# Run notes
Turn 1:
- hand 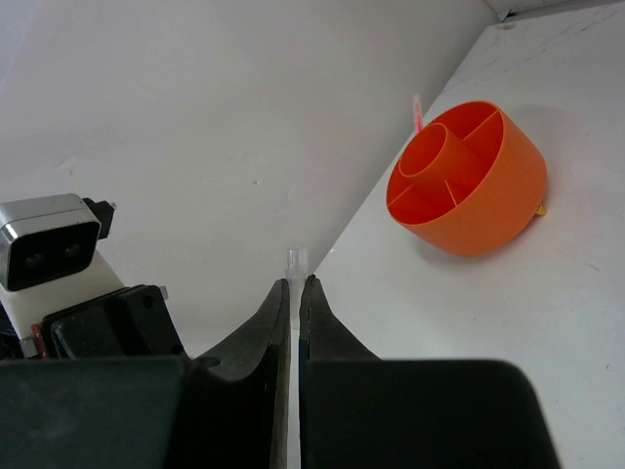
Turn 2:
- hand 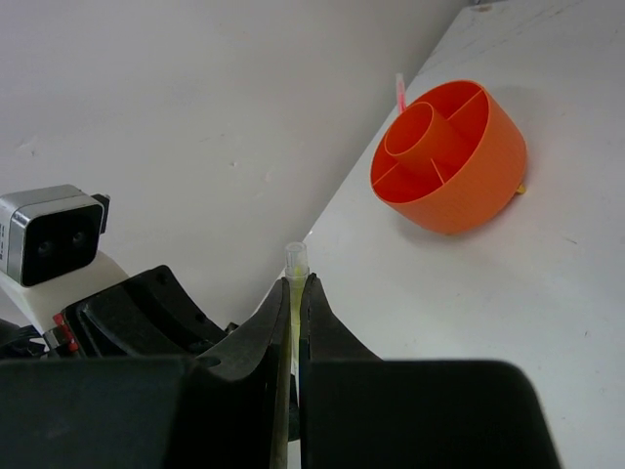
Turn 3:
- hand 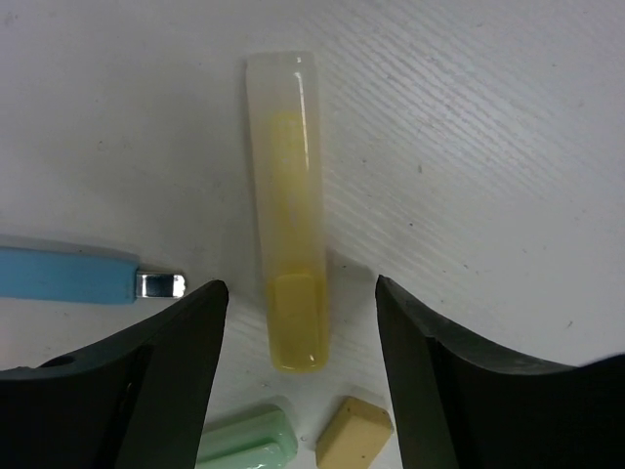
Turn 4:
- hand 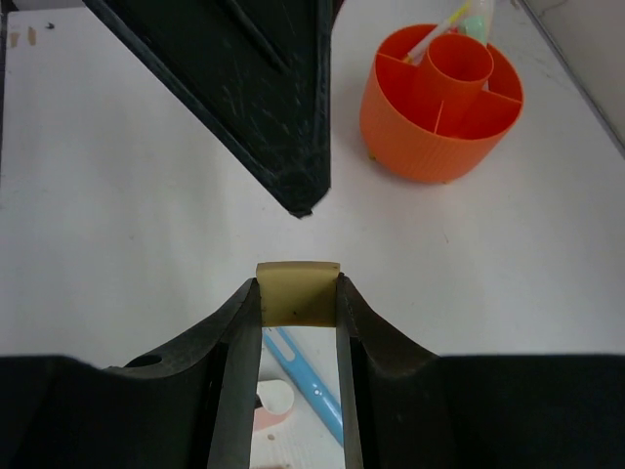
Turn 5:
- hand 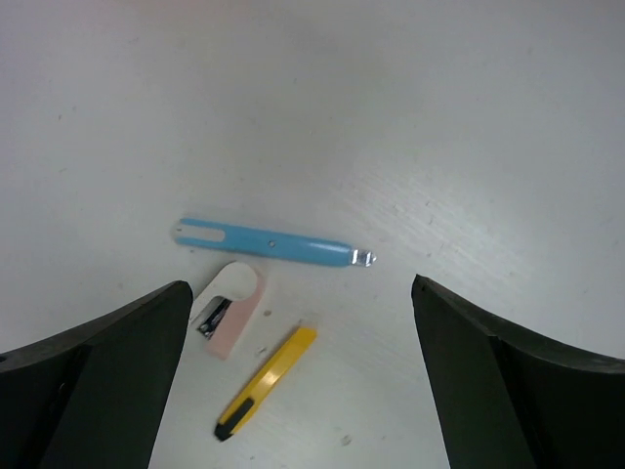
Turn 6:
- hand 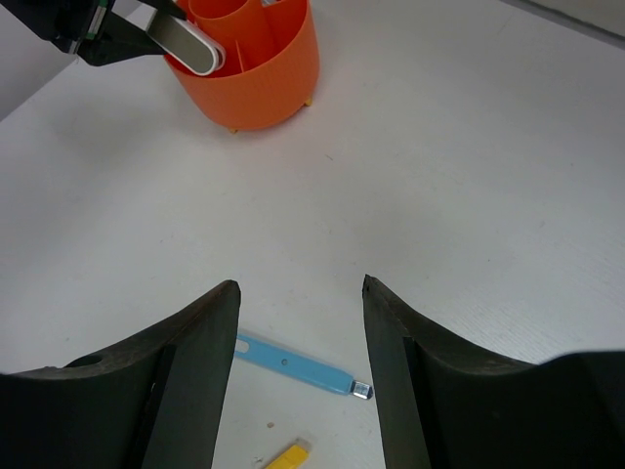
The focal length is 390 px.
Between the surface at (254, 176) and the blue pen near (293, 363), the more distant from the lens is the surface at (254, 176).
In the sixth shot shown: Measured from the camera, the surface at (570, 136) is 35.3 cm away.
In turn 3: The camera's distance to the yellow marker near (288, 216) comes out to 14.4 cm.
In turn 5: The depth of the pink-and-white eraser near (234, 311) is 25.6 cm.
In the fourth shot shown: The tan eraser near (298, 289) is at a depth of 14.2 cm.
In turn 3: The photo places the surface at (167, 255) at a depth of 15.0 cm.
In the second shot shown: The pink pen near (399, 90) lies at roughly 43.7 cm from the camera.
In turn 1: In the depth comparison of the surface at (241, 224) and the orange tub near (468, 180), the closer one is the orange tub near (468, 180).
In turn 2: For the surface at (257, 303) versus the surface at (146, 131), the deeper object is the surface at (257, 303).
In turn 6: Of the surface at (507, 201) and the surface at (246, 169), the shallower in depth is the surface at (507, 201).
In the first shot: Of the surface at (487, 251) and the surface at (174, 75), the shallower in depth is the surface at (487, 251).
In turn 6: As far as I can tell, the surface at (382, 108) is 40.1 cm from the camera.
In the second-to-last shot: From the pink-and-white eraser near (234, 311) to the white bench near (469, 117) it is 22.5 cm.
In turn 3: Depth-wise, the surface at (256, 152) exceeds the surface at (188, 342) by 3.5 cm.
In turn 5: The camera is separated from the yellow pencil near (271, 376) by 27.0 cm.
